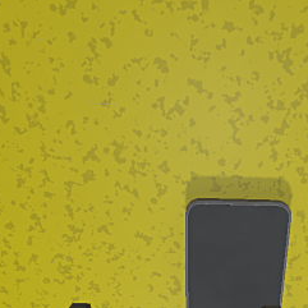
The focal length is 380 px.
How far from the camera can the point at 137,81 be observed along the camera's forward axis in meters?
0.241

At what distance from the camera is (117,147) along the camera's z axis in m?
0.252

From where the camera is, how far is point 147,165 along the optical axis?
0.251 m

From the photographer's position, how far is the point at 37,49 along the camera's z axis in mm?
247
